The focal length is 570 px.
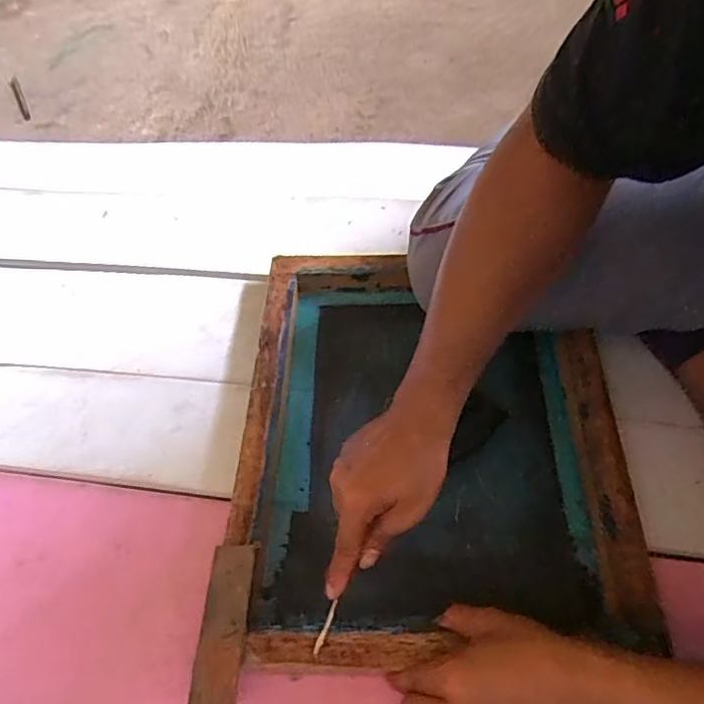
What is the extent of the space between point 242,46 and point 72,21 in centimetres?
37.4

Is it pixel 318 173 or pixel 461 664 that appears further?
pixel 318 173

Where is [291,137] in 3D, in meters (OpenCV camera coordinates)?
(-0.093, -0.325, 0.898)

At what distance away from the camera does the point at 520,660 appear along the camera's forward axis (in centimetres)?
36.3

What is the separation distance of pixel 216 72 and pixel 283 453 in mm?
769

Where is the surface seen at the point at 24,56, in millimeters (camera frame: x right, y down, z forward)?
(-601, -538, 1094)

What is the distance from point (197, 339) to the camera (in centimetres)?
66.7

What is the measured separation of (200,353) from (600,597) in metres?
0.481

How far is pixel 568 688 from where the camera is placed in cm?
34.9

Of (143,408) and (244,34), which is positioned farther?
(244,34)

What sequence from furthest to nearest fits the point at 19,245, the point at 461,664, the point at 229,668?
the point at 19,245, the point at 229,668, the point at 461,664

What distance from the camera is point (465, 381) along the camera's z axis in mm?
442

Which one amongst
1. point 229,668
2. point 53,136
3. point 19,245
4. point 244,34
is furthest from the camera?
point 244,34

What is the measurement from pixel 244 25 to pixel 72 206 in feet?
1.751

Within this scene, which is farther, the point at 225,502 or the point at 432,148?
the point at 432,148

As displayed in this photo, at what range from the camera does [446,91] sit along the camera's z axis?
0.938 metres

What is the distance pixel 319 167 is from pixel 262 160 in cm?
8.5

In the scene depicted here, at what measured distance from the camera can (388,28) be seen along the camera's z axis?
1071mm

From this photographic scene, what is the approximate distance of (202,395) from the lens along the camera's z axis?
0.617 meters

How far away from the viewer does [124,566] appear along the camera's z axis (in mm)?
524

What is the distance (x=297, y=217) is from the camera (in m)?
0.778

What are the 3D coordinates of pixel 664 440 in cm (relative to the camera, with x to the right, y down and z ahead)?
(30.3, 8.7, 53.9)

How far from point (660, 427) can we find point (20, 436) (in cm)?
65.3
